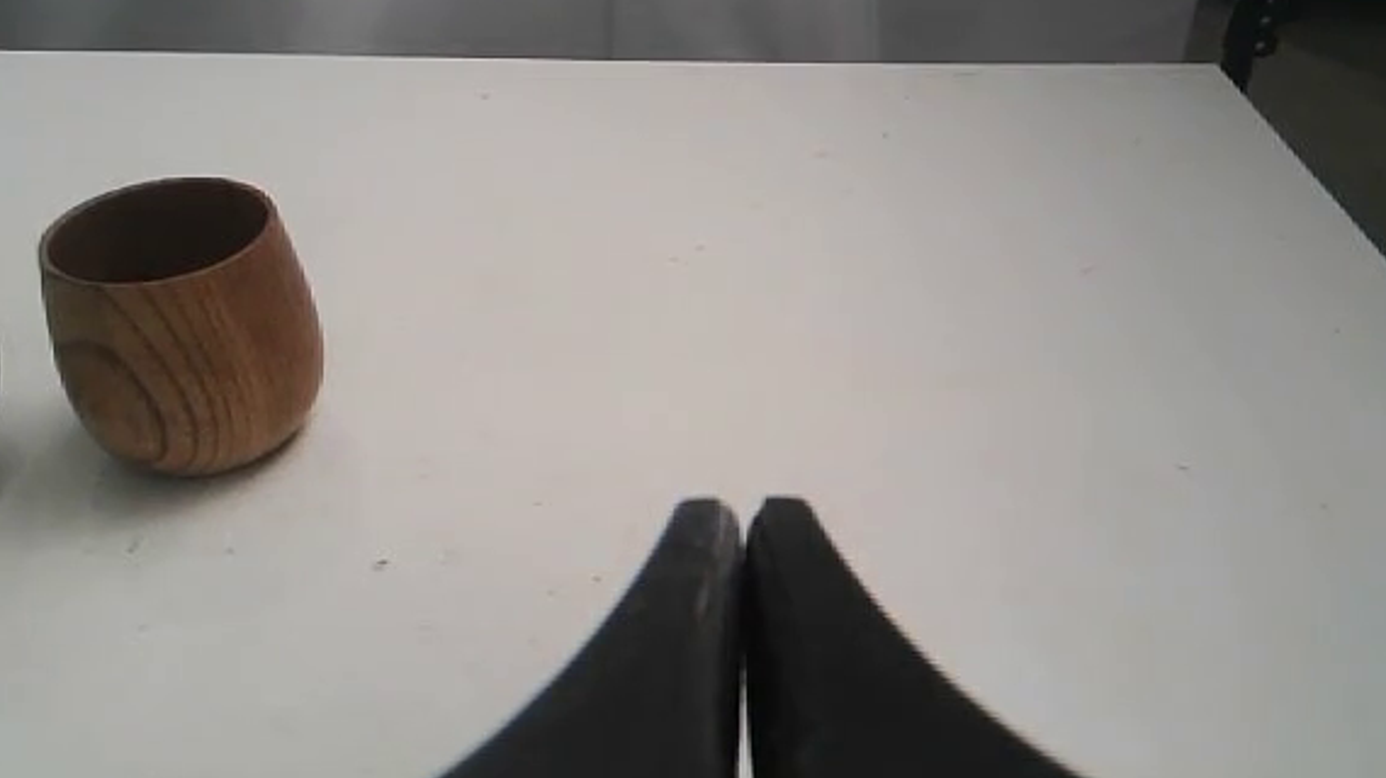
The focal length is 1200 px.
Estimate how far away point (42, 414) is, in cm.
41.5
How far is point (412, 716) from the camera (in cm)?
31.7
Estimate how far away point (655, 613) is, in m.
0.097
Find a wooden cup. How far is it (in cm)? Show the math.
Position in the image: (183, 327)
Edge pixels: (136, 185), (230, 469)
Size in pixels = sqrt((230 - 136)^2 + (469 - 185)^2) = 299 px
Physical size: about 9.5 cm
Distance from the camera = focal length * physical size / size in pixels = 1200 * 9.5 / 299 = 38.1 cm
